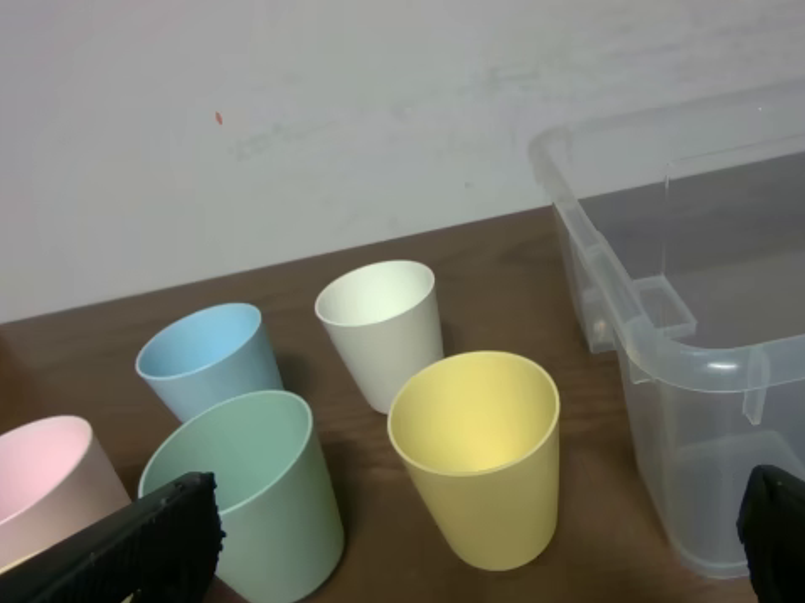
distance, fingertips to the yellow cup at x=474, y=411: 19 cm
